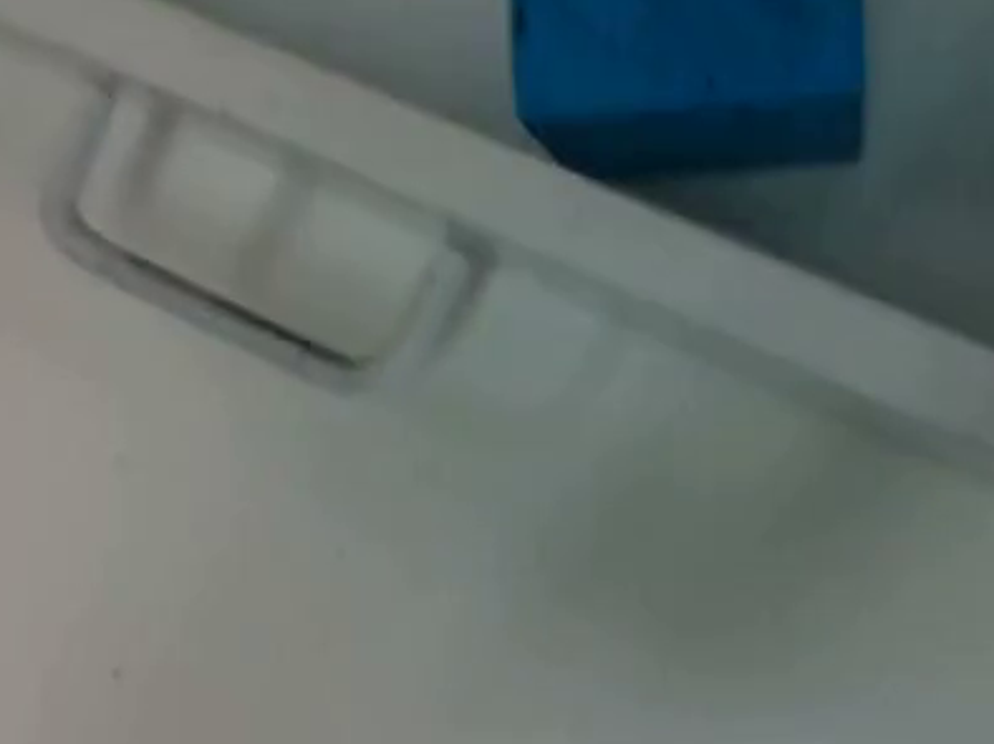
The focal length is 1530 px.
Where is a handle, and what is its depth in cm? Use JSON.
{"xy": [258, 250], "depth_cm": 27.4}
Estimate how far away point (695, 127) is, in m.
0.226
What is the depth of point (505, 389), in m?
0.269
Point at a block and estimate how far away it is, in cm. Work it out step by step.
Position in the image: (689, 21)
Opposite edges: (510, 40), (864, 40)
Size in the image = 864 - 510 = 354 px
Actual size ≈ 4.9 cm
Depth = focal length × actual size / size in the image = 1530 × 4.9 / 354 = 21.2 cm
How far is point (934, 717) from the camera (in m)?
0.257
